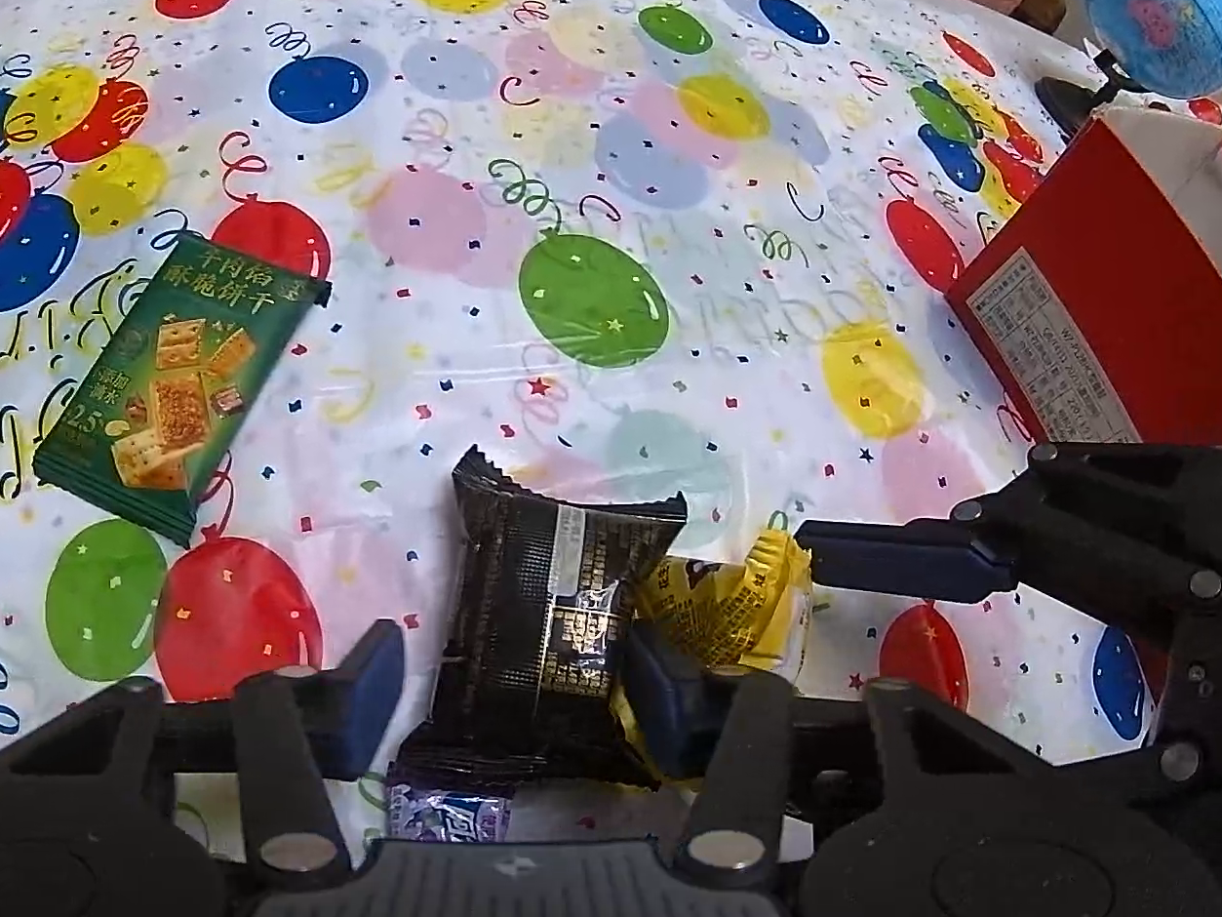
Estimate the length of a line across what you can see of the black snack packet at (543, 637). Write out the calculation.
Actual size ~ 6.2 cm
Edge pixels: (516, 782), (570, 502)
Size in pixels = sqrt((570 - 516)**2 + (782 - 502)**2) = 285 px
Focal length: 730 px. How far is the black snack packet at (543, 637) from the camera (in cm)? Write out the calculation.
Distance = focal length * actual size / size in pixels = 730 * 6.2 / 285 = 15.9 cm
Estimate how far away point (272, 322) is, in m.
0.19
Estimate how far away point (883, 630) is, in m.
0.19
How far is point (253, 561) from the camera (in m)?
0.17
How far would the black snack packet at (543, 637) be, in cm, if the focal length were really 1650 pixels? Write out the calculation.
Distance = focal length * actual size / size in pixels = 1650 * 6.2 / 285 = 35.9 cm
